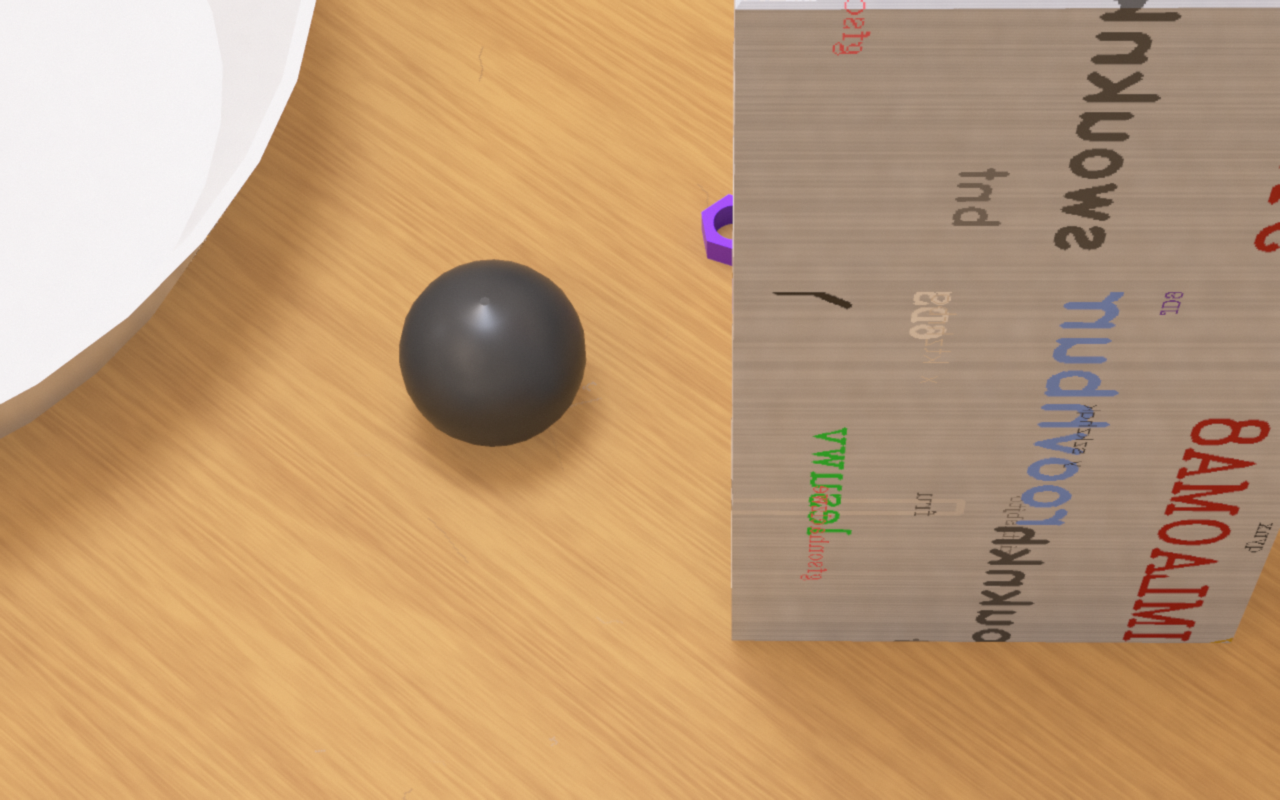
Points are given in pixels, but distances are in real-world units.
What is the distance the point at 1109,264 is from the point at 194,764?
203 mm

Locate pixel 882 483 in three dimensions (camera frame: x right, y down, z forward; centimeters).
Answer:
(4.1, 1.4, 40.2)

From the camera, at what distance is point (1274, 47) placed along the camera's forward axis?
30.3 cm

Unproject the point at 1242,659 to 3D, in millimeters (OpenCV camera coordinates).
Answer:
(114, 49, 451)

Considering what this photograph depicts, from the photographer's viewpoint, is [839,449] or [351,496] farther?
[351,496]

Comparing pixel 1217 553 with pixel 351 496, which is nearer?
pixel 1217 553

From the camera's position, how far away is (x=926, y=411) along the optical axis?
15.01 inches

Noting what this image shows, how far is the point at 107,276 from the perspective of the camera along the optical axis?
1.640 feet

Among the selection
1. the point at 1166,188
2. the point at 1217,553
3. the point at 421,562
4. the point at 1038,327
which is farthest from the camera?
the point at 421,562

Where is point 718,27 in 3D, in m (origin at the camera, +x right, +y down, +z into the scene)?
(0.018, -0.084, 0.535)

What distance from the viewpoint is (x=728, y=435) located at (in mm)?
480

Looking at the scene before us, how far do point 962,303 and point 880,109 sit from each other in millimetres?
49

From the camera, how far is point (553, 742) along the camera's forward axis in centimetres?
44.7

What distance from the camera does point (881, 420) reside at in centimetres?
38.4

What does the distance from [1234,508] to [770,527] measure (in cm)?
7.9

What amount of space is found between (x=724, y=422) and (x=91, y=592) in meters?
0.130

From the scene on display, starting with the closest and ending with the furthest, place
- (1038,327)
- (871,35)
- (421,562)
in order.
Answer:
(871,35) < (1038,327) < (421,562)

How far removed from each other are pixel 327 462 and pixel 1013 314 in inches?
6.81

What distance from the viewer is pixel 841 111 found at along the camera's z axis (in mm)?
316

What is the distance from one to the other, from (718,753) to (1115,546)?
8.4cm

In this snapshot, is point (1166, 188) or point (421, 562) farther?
point (421, 562)

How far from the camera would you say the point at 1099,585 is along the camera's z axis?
0.432 metres

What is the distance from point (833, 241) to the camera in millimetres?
341
